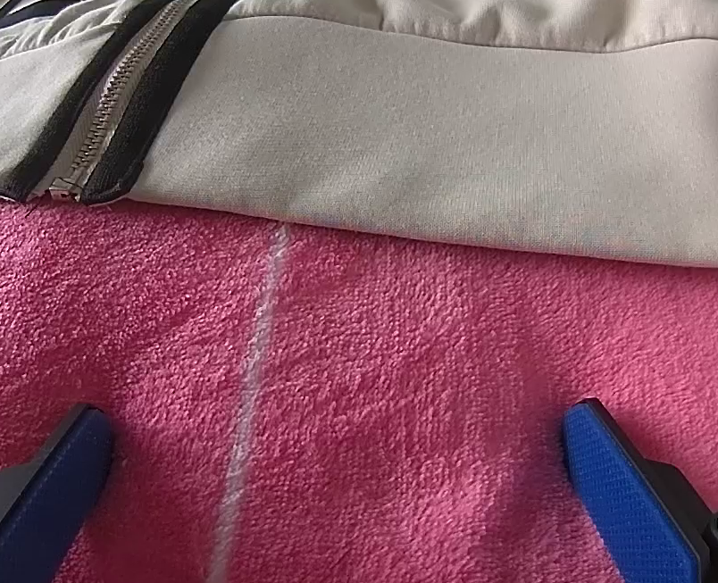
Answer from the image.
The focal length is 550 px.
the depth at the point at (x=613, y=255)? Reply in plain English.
Seen from the camera, the point at (x=613, y=255) lies at a depth of 114 mm.
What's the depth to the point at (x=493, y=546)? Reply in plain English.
The range from the camera to the point at (x=493, y=546) is 84 mm.
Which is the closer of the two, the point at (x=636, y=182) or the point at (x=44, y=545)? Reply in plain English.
When the point at (x=636, y=182) and the point at (x=44, y=545) are compared by distance to the camera, the closer is the point at (x=44, y=545).
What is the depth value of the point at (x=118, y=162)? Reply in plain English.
From where the picture was taken, the point at (x=118, y=162) is about 120 mm away.
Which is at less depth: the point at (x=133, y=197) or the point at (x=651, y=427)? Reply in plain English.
Between the point at (x=133, y=197) and the point at (x=651, y=427), the one closer to the camera is the point at (x=651, y=427).
